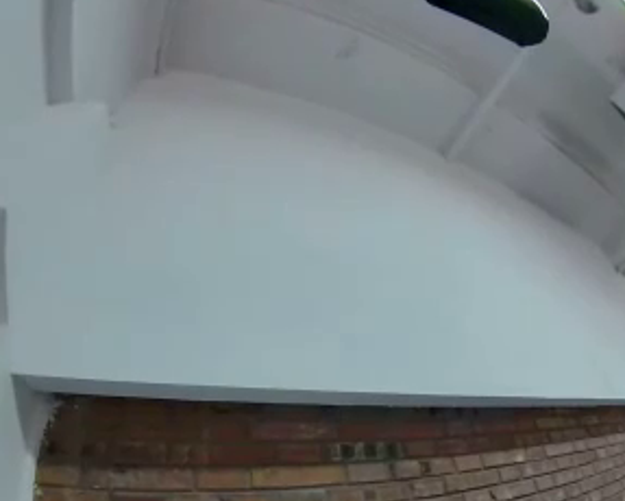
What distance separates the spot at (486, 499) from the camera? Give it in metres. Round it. 0.70 m.
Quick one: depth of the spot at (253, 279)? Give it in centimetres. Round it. 84 cm.
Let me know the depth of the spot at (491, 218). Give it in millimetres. 1782 mm.
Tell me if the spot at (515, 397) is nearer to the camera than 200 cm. Yes.
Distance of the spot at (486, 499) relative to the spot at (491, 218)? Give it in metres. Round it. 1.51 m.
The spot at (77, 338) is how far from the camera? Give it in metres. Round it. 0.59 m.
